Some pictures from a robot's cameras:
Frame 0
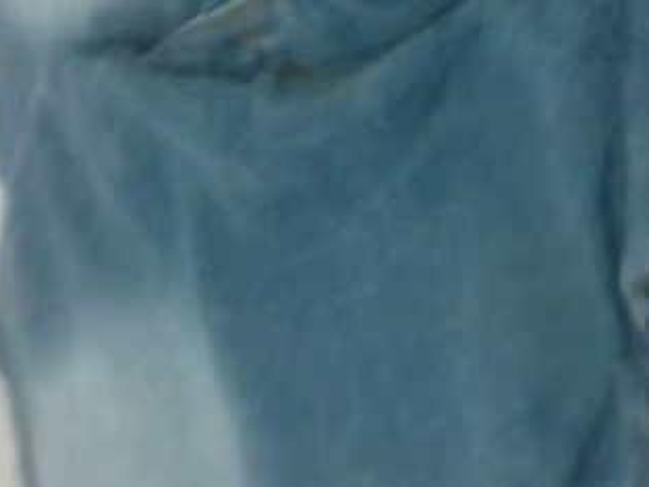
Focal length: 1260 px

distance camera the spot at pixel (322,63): 284 mm.
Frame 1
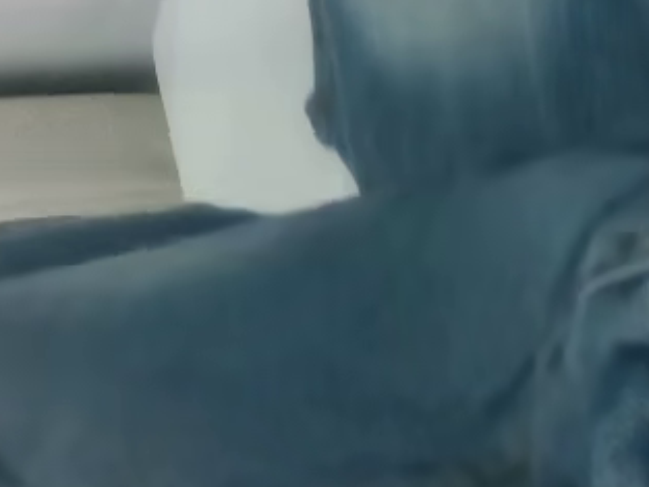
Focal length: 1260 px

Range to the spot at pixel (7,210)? 1078 mm.
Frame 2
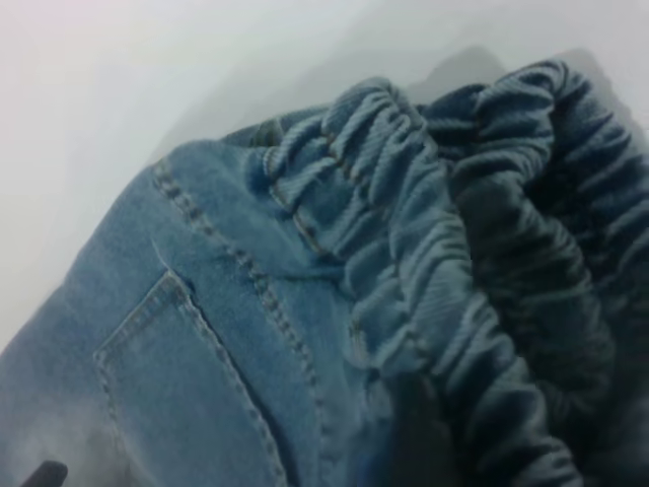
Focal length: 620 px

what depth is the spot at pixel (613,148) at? 138 mm.
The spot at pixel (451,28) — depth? 162 mm.
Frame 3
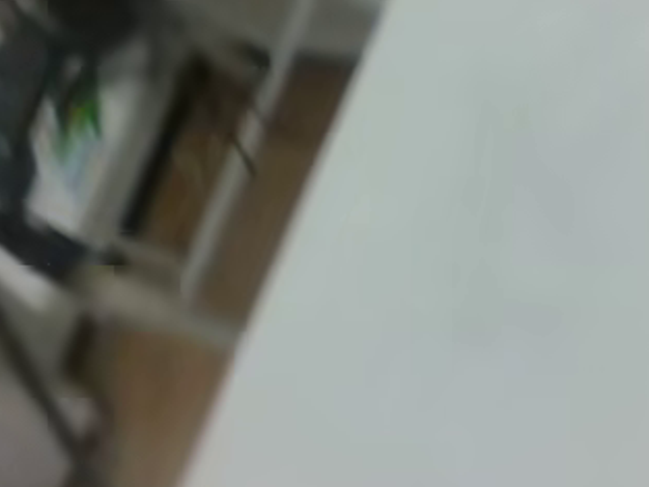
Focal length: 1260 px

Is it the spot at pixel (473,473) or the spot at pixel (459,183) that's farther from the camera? The spot at pixel (459,183).
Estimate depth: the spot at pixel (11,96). 2037 mm.
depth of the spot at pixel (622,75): 598 mm.
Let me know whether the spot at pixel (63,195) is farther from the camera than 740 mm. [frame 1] Yes.
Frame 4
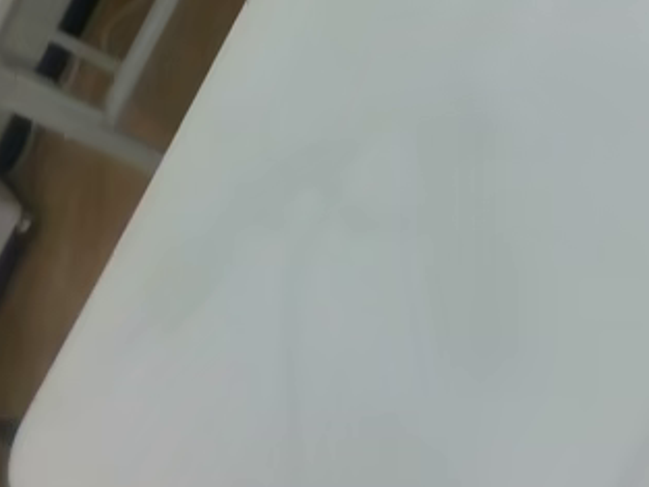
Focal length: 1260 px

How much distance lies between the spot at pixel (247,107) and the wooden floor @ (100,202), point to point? 2315 mm.
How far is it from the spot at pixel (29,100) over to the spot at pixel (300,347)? 1091 mm.
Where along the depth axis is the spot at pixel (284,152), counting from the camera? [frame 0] 296 mm.
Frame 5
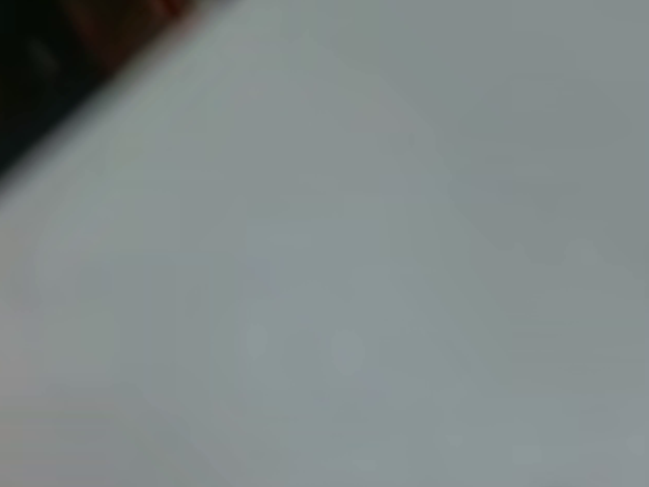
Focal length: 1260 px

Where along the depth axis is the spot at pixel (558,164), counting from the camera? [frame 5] 750 mm.
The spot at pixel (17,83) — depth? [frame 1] 1173 mm.
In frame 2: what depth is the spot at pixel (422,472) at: 87 mm.
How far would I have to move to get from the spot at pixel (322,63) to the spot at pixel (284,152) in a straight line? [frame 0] 24 mm.
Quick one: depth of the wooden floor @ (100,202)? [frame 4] 2909 mm.
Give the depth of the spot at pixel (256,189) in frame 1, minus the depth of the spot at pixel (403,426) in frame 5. 110 mm.
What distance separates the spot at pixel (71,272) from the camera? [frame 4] 2899 mm.
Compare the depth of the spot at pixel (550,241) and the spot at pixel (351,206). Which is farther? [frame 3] The spot at pixel (351,206).
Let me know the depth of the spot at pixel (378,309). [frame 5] 741 mm.
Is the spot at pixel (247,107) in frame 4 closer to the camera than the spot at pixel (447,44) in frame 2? No.
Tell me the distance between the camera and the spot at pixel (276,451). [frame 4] 520 mm.
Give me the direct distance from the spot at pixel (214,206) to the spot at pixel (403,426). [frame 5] 204 mm.
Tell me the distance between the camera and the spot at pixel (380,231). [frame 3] 736 mm.
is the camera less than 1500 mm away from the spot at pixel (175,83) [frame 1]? Yes.
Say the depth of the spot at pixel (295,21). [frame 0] 280 mm.
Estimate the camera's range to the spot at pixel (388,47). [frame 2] 177 mm.
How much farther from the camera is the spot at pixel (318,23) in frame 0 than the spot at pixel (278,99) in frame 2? 65 mm.
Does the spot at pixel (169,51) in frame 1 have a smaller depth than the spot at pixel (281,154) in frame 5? No.
